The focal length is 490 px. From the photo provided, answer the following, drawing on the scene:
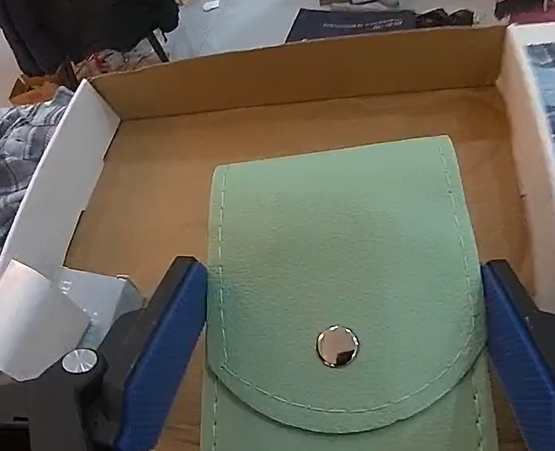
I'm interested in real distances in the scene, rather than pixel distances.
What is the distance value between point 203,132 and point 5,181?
0.16m

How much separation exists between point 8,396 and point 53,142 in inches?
7.77

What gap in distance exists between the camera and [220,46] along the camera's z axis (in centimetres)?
169.3

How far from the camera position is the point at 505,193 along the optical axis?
0.633ft

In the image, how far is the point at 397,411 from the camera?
10.0cm

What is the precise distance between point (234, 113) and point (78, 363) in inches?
8.01

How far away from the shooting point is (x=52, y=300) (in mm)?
175

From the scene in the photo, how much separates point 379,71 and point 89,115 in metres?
0.17

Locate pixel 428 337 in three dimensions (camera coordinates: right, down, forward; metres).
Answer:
(0.034, 0.026, 0.105)

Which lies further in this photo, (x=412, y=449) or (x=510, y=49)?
(x=510, y=49)

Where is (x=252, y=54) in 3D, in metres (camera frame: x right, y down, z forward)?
(-0.014, -0.085, 0.231)

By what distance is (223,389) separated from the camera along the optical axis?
0.375 ft

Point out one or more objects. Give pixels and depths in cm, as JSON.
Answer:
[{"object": "pouch", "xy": [351, 323], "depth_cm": 11.1}, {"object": "box", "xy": [306, 79], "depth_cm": 23.8}]

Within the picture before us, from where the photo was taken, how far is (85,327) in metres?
0.20

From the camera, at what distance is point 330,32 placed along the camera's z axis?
1497mm

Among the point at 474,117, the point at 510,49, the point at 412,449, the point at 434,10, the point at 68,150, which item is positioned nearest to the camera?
the point at 412,449

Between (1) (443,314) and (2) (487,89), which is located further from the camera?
(2) (487,89)

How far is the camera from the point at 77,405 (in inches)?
2.86
